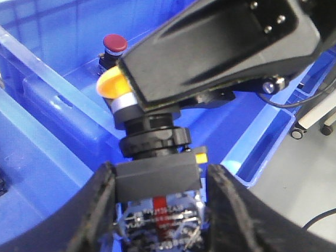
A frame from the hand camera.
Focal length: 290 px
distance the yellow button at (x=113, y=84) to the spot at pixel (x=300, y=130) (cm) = 171
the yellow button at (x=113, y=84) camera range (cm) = 11
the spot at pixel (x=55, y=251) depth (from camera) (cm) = 6
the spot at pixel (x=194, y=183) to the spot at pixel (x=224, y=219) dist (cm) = 2
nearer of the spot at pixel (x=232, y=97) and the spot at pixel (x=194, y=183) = spot at pixel (x=194, y=183)
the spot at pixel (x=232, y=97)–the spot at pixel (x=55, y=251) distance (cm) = 15
